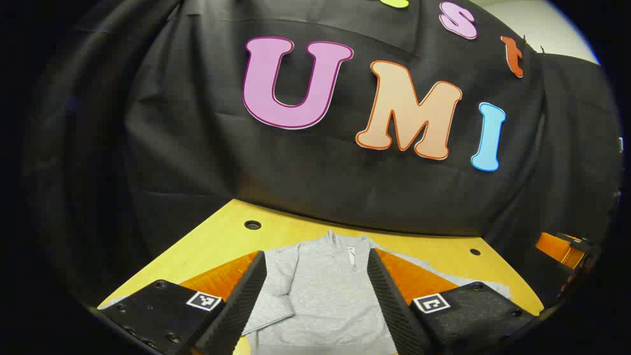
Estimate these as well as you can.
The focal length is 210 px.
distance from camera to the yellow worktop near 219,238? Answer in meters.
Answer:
around 0.492 meters
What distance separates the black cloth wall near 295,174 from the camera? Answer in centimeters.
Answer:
around 63.0 centimeters
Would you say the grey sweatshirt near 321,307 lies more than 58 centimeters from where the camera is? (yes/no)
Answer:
no
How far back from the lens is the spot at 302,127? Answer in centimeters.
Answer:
around 57.3 centimeters
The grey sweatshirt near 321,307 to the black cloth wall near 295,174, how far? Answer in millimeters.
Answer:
around 435 millimeters
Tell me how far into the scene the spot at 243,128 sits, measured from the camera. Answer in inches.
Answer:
around 23.4 inches
